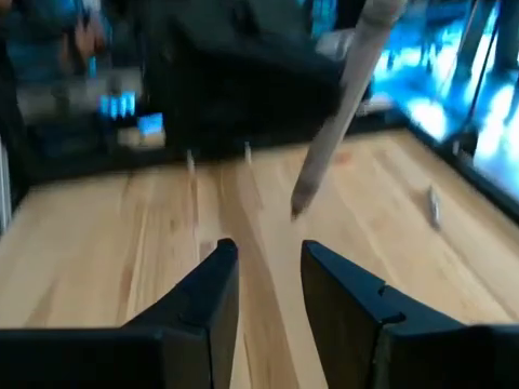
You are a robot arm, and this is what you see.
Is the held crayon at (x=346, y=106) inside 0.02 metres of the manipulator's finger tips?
No.

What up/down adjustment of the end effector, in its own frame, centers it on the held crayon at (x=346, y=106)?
Up 0.044 metres.

